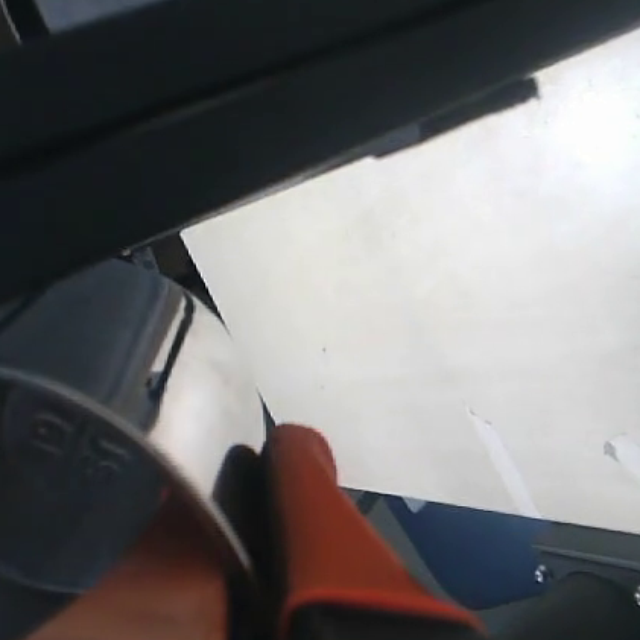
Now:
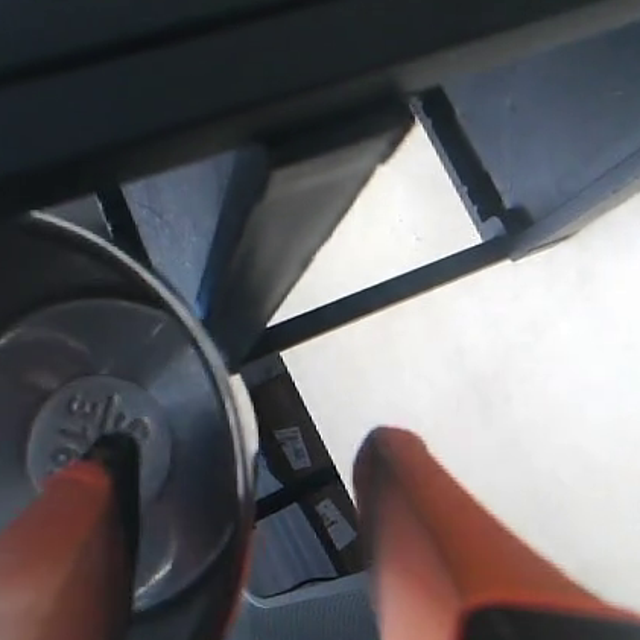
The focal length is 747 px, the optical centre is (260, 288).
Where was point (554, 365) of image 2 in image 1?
[444, 211]
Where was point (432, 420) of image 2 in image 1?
[314, 251]
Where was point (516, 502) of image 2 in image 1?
[389, 324]
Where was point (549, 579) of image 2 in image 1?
on the gripper
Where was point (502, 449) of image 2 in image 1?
[382, 279]
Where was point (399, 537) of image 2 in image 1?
on the gripper
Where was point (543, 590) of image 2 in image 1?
on the gripper
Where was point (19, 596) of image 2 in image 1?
on the gripper
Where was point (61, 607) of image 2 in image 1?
on the gripper
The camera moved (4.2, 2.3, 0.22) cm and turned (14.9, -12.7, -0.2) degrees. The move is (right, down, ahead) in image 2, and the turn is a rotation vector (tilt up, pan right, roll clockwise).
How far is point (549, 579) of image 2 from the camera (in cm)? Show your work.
Same point in image 1: it moves with the camera, so can't triangulate
Depth ≈ 7.7 cm
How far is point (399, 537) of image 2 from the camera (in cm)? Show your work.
Same point in image 1: it moves with the camera, so can't triangulate
Depth ≈ 9.8 cm
